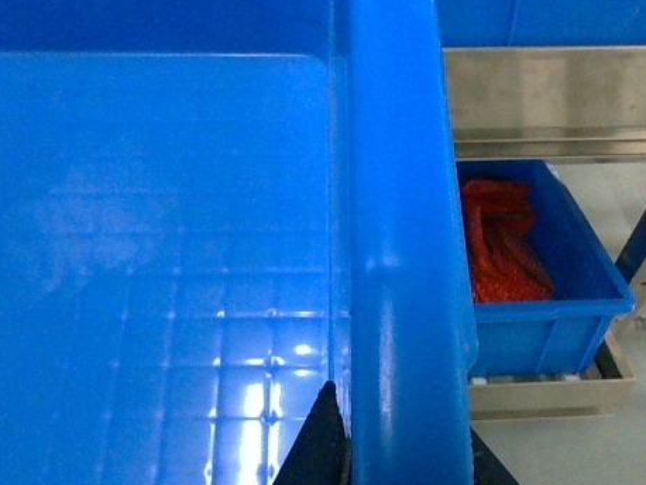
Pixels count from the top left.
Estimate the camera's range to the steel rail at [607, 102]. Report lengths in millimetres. approx. 469 millimetres
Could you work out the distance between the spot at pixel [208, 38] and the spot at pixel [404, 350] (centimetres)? approx. 26.6 centimetres
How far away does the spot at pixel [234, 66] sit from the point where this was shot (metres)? approx. 0.304 metres
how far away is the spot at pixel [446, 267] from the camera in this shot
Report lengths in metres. approx. 0.081 metres
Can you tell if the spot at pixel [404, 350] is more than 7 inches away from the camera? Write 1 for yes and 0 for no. 0
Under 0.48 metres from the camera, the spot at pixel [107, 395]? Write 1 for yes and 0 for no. 1
